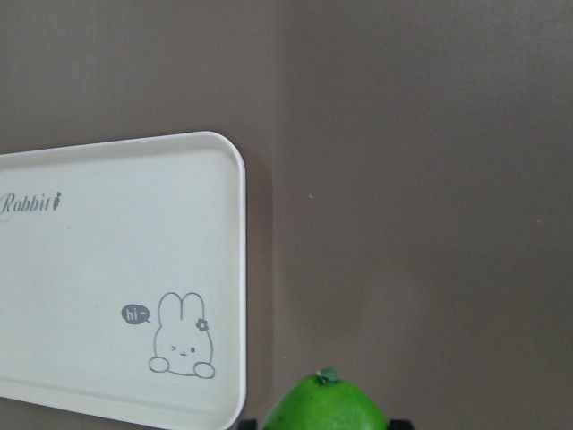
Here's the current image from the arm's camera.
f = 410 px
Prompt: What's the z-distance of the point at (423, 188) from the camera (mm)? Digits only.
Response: 265

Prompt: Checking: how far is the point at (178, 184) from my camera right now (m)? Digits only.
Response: 0.330

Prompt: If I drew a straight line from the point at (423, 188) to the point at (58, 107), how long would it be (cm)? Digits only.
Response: 33.4

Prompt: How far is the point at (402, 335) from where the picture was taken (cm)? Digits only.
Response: 26.4

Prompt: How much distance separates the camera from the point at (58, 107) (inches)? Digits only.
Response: 15.1

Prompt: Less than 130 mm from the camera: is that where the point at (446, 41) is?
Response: no

